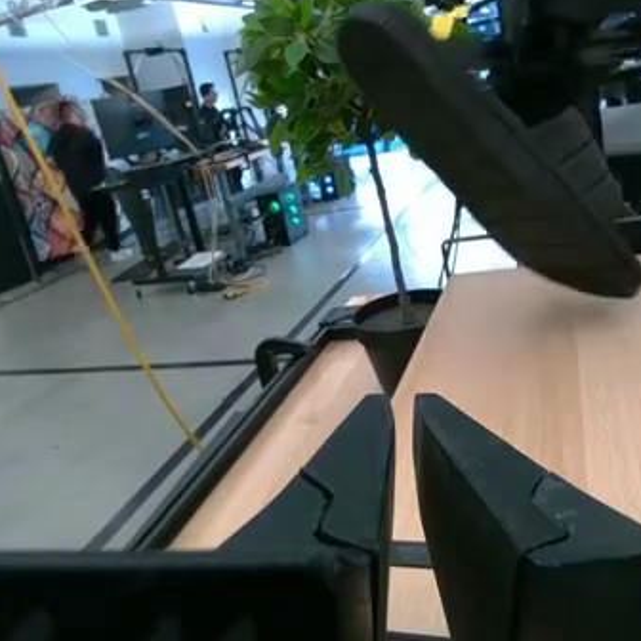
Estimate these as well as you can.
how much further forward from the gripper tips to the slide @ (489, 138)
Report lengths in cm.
28.5 centimetres

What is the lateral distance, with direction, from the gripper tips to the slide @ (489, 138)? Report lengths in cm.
7.9 centimetres right

